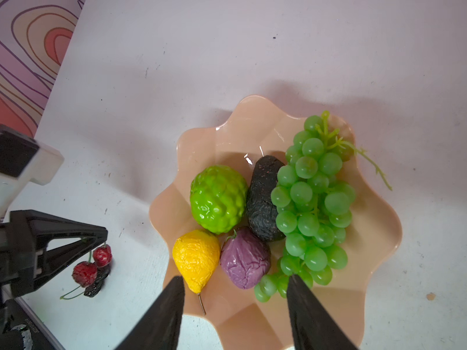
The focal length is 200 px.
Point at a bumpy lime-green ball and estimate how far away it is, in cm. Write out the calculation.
Location: (218, 187)
Edges: (190, 196), (245, 202)
Size in the image = √((245 − 190)² + (202 − 196)²) = 55 px
Actual size ≈ 6.0 cm
Distance = focal length × actual size ÷ size in the image = 200 × 6.0 ÷ 55 = 21.8 cm
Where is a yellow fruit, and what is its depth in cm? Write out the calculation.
Location: (197, 246)
Edges: (174, 245), (214, 270)
Size in the image = √((214 − 174)² + (270 − 245)²) = 47 px
Actual size ≈ 5.0 cm
Distance = focal length × actual size ÷ size in the image = 200 × 5.0 ÷ 47 = 21.3 cm
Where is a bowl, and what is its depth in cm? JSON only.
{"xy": [251, 325], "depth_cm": 20.3}
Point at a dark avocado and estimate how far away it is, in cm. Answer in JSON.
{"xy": [261, 209], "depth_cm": 20.4}
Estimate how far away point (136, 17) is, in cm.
42.8
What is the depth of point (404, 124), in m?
0.223
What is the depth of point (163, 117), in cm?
35.3
